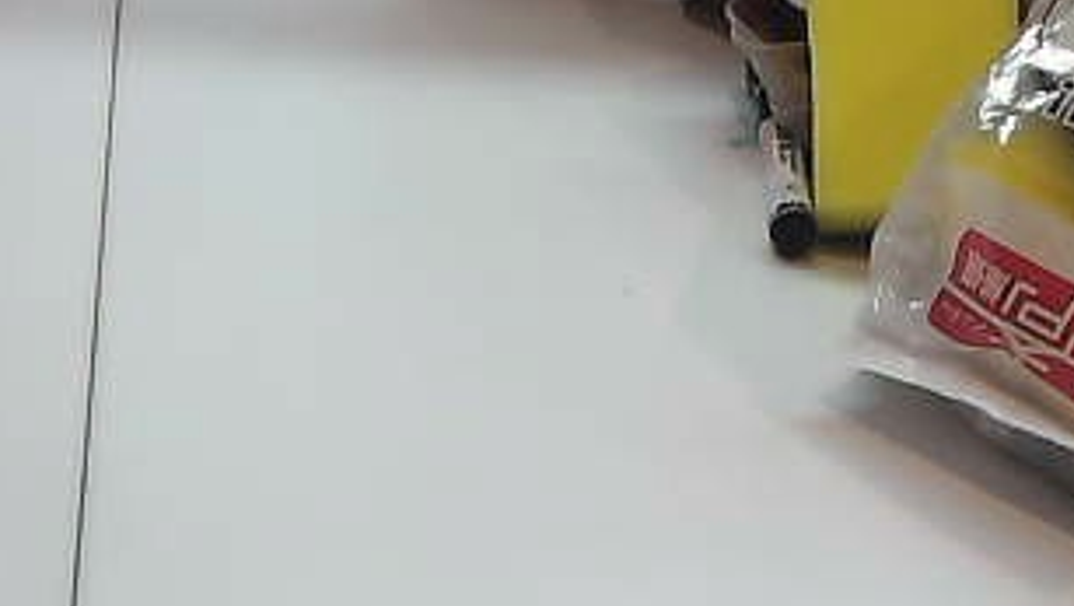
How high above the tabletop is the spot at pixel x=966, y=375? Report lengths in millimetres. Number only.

30

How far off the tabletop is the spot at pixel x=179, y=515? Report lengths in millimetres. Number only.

0

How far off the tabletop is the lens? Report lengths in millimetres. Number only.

248

